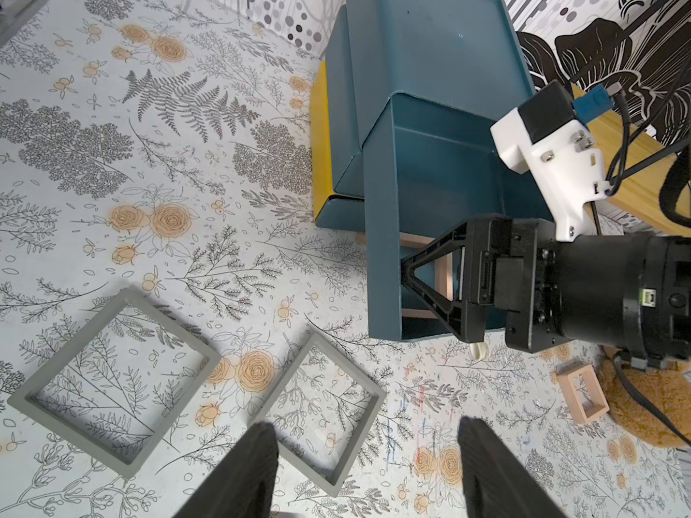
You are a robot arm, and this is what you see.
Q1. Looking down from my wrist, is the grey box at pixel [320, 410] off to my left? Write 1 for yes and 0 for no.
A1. 1

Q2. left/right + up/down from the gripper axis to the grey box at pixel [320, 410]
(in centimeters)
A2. left 4.5 cm, down 22.4 cm

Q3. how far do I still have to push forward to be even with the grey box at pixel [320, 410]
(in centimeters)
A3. roughly 18.3 cm

